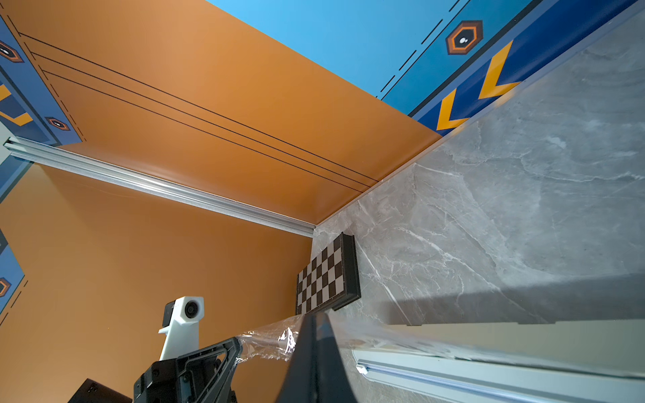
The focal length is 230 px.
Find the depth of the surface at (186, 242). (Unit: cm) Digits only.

75.0

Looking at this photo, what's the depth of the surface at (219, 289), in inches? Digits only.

29.2

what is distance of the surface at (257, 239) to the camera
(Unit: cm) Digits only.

85.5

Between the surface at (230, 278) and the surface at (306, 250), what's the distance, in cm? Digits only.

30.0

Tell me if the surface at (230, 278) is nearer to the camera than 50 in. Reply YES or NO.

YES

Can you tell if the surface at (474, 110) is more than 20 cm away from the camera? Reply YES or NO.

YES

